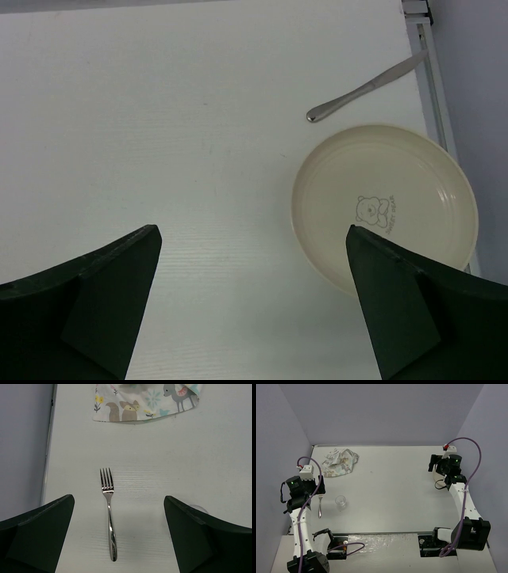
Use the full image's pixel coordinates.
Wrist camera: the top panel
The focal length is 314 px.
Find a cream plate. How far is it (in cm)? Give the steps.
Pixel: (384, 206)
Endpoints: (293, 225), (468, 184)
Size in the image = sqrt((468 - 293)**2 + (225 - 184)**2) = 180 px
Real size ~ 19.5 cm
Depth = focal length * real size / size in the image = 314 * 19.5 / 180 = 34.0 cm
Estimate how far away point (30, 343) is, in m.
0.065
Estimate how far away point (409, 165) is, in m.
0.368
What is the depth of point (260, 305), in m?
0.334
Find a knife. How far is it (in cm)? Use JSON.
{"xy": [364, 87], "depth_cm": 39.7}
